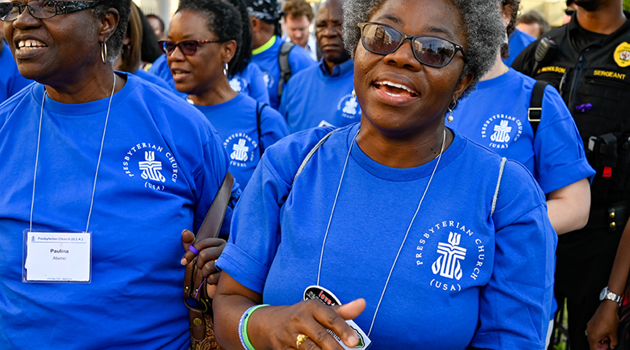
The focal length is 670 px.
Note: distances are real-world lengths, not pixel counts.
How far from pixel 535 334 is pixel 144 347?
4.01 ft

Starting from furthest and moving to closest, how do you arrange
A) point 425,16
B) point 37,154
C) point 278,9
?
point 278,9
point 37,154
point 425,16

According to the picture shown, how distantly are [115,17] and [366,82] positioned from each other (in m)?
1.13

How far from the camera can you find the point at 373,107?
162cm

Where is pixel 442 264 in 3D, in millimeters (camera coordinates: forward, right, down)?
(1553, 299, 209)

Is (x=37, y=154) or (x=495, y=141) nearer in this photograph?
(x=37, y=154)

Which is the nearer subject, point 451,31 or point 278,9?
point 451,31

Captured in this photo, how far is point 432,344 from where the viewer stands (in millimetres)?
1543

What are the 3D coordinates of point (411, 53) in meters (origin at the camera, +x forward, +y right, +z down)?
(1.59, 0.23, -0.29)

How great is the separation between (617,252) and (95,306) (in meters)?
2.05

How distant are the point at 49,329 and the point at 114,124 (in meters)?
0.65

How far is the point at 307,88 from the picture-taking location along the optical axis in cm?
457

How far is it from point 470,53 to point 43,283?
1.42m

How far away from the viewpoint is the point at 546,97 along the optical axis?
258 cm

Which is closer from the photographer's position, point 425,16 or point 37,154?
point 425,16

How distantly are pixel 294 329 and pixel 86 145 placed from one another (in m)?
1.10

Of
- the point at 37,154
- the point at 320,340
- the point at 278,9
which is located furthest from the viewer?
the point at 278,9

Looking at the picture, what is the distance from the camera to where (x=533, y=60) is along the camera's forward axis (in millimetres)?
3648

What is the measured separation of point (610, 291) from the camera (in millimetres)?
2734

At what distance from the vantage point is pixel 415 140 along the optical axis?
5.45 ft

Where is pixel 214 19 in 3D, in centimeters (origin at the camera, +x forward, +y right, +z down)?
(373, -54, -85)

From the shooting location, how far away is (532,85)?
2629 millimetres

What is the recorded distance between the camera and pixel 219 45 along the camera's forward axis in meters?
3.72
